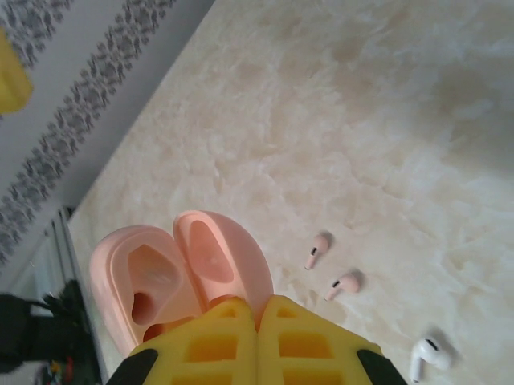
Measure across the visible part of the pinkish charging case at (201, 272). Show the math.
True size ≈ 4.6 cm
Edges: (94, 297), (264, 259)
Size in the image = √((264 − 94)² + (297 − 259)²) = 174 px
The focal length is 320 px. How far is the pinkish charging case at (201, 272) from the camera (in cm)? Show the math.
Distance = focal length × true size / size in the image = 320 × 4.6 / 174 = 8.5 cm
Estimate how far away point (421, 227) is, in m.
0.25
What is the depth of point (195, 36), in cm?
58.0
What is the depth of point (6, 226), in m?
0.65
